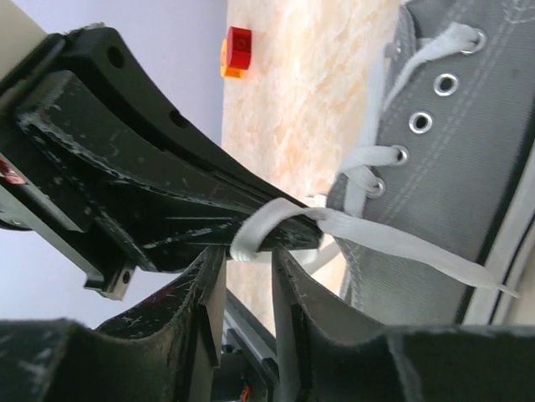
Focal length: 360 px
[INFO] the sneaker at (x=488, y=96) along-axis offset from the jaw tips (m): 0.04
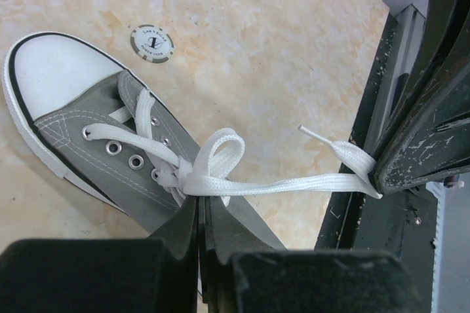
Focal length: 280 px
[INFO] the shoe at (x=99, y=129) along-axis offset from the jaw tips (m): 0.03
